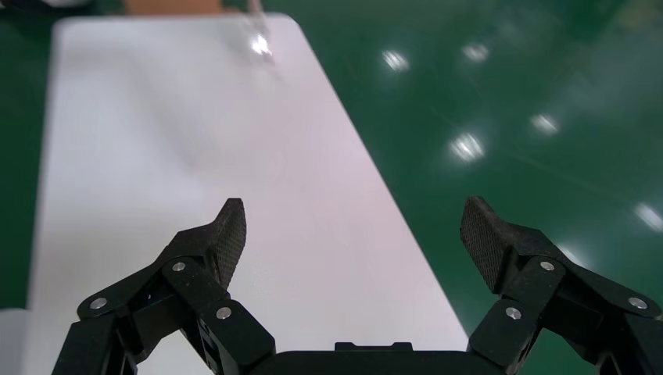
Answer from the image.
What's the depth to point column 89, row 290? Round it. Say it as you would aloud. Forty-nine centimetres
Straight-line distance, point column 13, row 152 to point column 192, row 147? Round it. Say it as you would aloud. Thirty-one centimetres
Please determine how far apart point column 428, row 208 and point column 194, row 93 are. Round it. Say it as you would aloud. Fifty-four centimetres
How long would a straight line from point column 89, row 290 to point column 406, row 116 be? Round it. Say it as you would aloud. Sixty-seven centimetres
